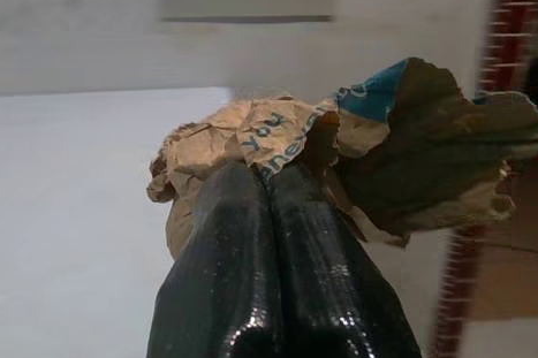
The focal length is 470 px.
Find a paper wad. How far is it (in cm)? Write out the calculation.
Position in the image: (407, 154)
Edge pixels: (335, 92), (372, 239)
Size in pixels = √((372 − 335)² + (239 − 92)²) = 152 px
Actual size ≈ 3.8 cm
Distance = focal length × actual size ÷ size in pixels = 470 × 3.8 ÷ 152 = 11.8 cm
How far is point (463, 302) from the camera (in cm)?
107.9
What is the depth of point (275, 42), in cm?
87.0
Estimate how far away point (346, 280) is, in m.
0.062
